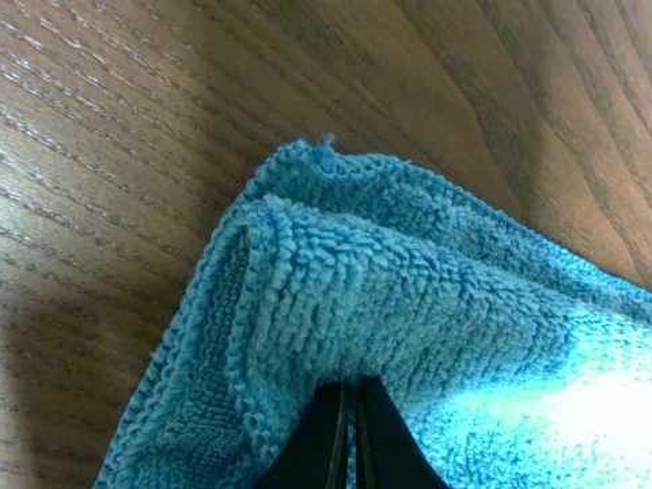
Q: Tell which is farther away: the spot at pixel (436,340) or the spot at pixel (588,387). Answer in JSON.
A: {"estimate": "spot at pixel (588,387)"}
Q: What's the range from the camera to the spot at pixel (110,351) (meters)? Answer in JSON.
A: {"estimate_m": 0.078}
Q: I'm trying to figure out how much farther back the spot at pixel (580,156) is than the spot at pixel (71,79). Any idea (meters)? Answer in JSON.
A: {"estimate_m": 0.048}
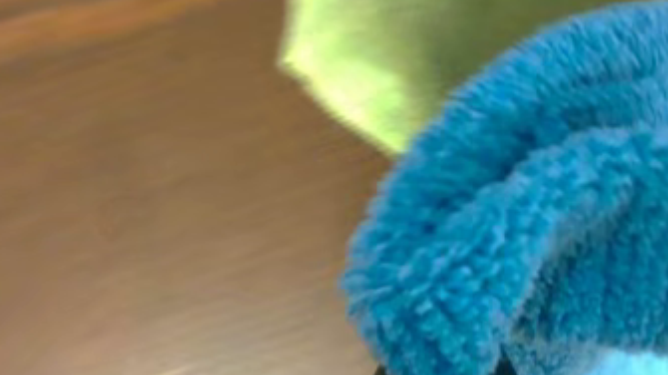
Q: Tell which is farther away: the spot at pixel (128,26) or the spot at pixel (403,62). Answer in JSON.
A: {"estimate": "spot at pixel (128,26)"}
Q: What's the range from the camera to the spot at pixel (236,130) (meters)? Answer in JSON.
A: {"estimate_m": 0.266}
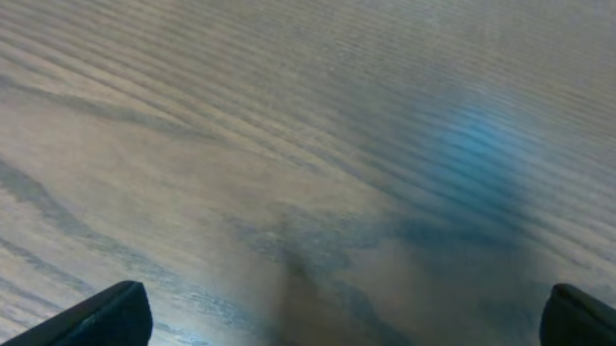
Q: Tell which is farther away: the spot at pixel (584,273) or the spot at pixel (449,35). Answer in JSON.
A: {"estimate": "spot at pixel (449,35)"}
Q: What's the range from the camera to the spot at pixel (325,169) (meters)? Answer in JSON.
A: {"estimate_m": 0.214}
